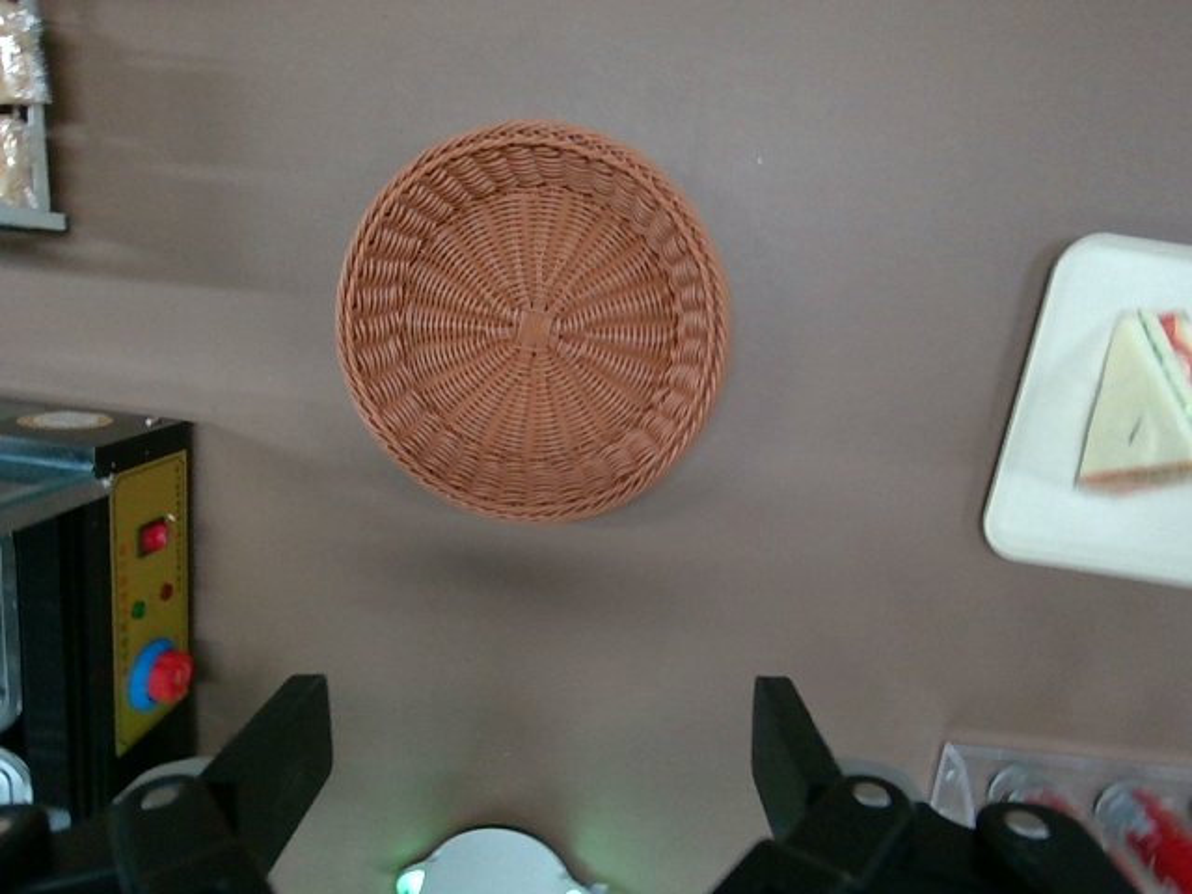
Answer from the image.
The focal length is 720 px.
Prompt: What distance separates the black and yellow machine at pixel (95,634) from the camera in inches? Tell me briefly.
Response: 20.4 in, roughly.

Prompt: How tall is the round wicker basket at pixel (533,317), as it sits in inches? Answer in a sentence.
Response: I'd say 2.3 in.

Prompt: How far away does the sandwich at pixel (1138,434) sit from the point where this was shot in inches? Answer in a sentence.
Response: The camera is 22.7 in from the sandwich at pixel (1138,434).

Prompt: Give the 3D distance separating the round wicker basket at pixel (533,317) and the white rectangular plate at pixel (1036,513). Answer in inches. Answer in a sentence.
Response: I get 17.7 in.

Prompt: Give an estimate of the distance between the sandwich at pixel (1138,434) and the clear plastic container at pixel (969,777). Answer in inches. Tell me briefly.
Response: Best guess: 13.3 in.

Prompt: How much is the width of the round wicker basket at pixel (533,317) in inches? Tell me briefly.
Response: The round wicker basket at pixel (533,317): about 11.3 in.

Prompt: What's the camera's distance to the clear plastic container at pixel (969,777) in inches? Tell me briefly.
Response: About 26.0 in.

